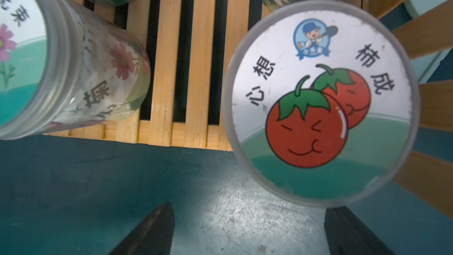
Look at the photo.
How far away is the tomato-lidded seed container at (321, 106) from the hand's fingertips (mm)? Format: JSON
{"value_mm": 58}
